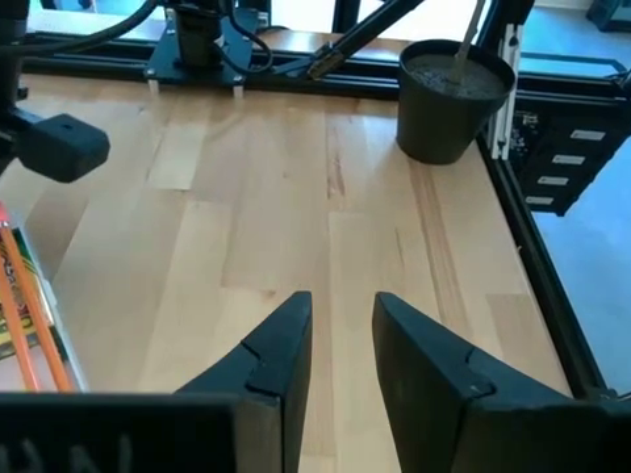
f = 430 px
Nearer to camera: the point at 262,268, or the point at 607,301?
point at 262,268
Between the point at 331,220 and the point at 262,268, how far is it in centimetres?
9.0
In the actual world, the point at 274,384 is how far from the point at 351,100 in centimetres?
54.2
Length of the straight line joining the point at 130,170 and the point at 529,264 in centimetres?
41.3
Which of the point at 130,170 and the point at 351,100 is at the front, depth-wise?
point at 130,170
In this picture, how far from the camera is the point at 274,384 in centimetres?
6.2
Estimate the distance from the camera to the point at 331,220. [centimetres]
42.4
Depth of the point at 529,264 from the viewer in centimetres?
41.5
